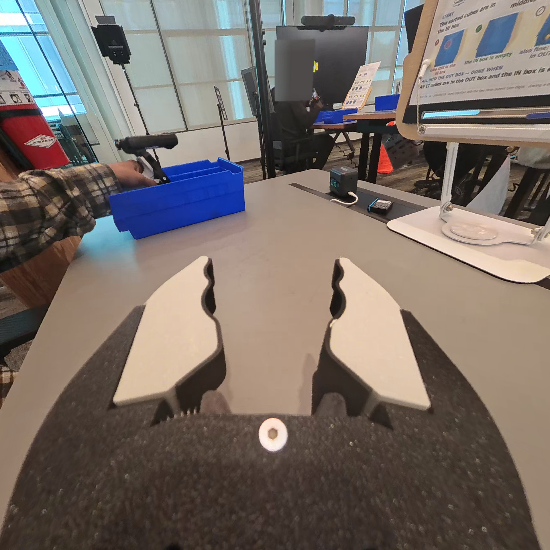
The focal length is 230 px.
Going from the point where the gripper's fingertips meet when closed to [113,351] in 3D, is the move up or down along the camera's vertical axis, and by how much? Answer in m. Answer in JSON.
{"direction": "down", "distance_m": 0.033}

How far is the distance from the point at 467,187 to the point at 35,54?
5.604m

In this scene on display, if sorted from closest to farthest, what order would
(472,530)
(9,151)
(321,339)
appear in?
(472,530) < (321,339) < (9,151)

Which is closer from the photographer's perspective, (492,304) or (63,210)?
(492,304)

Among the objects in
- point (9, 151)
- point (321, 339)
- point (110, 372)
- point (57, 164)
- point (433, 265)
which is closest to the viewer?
point (110, 372)

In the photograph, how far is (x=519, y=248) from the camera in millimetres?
337

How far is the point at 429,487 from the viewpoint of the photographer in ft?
0.139

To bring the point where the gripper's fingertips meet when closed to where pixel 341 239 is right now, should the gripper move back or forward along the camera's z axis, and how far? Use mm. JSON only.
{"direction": "forward", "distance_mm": 277}

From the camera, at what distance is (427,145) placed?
83.62 inches

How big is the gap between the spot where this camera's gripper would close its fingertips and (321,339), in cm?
14.2

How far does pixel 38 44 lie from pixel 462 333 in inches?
214.91

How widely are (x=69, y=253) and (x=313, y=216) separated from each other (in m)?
0.746

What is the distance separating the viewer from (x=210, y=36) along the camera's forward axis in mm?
3930

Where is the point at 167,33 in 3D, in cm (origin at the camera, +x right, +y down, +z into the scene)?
(-172.2, -385.9, 368.5)

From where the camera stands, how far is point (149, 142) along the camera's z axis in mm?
520

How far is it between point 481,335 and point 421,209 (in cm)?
34.0

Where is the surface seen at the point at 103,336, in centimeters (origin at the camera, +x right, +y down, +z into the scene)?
(-21.2, 7.6, 28.6)

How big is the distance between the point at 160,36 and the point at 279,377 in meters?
5.512

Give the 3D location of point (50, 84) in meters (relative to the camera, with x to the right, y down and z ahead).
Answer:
(-3.233, -2.749, 3.328)

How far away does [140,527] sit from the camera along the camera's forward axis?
3.8 centimetres

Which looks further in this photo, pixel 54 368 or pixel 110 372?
pixel 54 368

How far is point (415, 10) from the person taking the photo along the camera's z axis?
4.610ft

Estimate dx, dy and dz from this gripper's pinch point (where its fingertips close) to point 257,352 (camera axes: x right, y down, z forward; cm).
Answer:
(-1.8, 9.2, 10.0)

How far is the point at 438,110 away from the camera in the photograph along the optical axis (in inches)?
13.15

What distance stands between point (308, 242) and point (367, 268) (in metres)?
0.124

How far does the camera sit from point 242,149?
16.382ft

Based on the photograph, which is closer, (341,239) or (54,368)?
(54,368)
